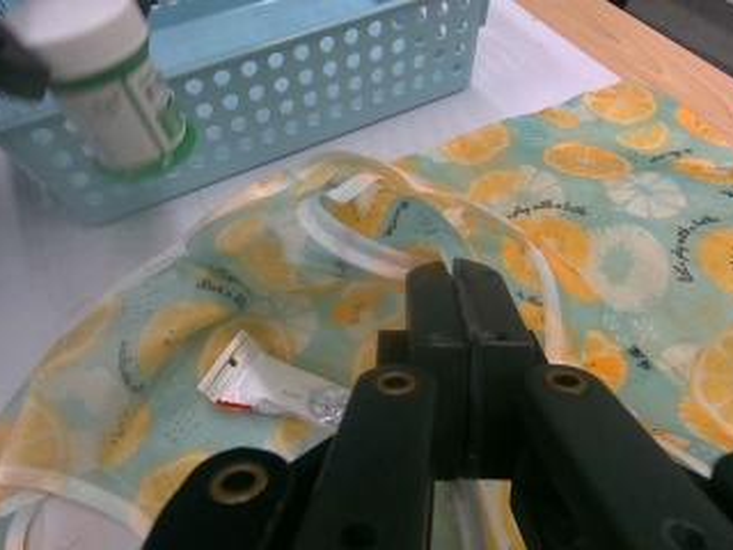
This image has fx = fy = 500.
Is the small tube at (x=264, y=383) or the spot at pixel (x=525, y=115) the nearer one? The small tube at (x=264, y=383), I think.
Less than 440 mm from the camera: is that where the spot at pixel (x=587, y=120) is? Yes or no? yes
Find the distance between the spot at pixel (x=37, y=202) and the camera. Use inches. Close to 12.8 in.
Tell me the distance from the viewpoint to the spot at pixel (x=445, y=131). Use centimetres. 32.9 cm or so.
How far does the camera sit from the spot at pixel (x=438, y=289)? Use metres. Looks like 0.111 m.
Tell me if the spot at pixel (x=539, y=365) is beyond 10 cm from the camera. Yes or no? no
